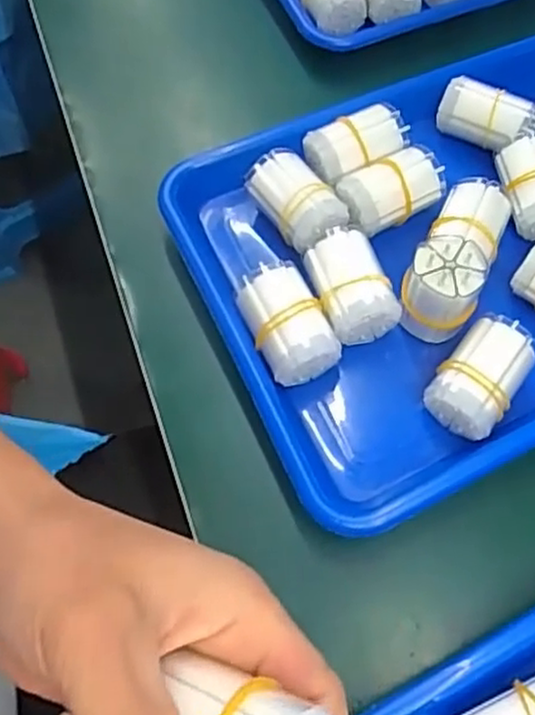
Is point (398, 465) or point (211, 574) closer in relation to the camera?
point (211, 574)

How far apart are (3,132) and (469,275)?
0.855 metres

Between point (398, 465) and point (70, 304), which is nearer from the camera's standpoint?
point (398, 465)

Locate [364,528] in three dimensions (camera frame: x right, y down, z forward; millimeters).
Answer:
(48, 81, 345)

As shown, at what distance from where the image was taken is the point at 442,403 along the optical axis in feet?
1.177

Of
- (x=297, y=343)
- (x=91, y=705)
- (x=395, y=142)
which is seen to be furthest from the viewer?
(x=395, y=142)

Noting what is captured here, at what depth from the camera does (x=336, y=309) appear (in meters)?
0.379

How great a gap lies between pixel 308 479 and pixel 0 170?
2.969ft

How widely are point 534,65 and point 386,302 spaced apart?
23.6 centimetres

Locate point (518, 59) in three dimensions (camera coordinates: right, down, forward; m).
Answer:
(0.178, -0.211, 0.466)

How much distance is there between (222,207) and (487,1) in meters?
0.263

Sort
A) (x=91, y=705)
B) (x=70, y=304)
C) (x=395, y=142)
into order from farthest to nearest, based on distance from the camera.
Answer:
(x=70, y=304) → (x=395, y=142) → (x=91, y=705)

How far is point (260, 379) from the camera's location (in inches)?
14.86

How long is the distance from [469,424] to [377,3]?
0.321 metres

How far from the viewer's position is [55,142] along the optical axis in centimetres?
102.3

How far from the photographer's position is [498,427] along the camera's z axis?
370mm

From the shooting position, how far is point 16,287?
131.7 cm

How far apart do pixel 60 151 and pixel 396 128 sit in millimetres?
736

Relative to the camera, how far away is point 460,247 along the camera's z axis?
1.179 feet

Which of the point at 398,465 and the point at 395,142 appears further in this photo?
the point at 395,142

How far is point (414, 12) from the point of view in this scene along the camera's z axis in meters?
0.490

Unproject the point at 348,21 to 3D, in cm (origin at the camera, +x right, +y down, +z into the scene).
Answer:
(5.9, -24.5, 49.0)

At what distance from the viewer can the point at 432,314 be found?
1.224ft
